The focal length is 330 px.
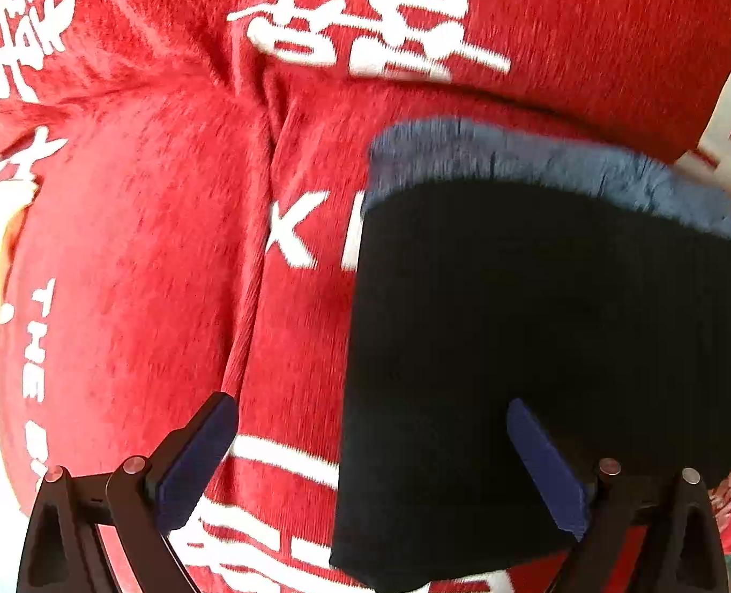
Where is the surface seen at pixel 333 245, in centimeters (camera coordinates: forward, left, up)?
(20.1, 2.0, 3.1)

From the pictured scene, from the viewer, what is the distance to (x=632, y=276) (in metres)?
0.112

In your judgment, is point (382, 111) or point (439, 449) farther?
point (382, 111)

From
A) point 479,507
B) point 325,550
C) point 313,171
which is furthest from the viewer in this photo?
point 313,171

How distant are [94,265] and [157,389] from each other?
0.366 feet

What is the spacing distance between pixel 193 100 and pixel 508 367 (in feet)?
1.012

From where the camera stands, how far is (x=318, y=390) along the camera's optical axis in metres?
0.183

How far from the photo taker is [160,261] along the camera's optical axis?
200 mm

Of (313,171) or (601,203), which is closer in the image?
(601,203)

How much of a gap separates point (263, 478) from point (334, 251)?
150mm

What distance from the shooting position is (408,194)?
0.125 metres

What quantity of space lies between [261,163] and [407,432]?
210 millimetres

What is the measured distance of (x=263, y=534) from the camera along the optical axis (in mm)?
169

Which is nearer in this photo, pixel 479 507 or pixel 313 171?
pixel 479 507

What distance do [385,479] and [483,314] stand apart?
0.074 m

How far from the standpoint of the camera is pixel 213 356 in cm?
20.0

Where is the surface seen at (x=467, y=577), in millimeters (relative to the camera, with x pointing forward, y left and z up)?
(107, -47, -132)

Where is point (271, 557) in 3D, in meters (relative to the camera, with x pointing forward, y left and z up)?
(0.164, 0.064, -0.174)

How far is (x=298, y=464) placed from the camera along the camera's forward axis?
17.3cm

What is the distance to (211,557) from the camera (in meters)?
0.166

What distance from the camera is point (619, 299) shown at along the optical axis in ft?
0.362

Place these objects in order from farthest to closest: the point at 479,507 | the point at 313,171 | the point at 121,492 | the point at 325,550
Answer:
the point at 313,171, the point at 325,550, the point at 479,507, the point at 121,492

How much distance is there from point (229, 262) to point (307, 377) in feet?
0.321
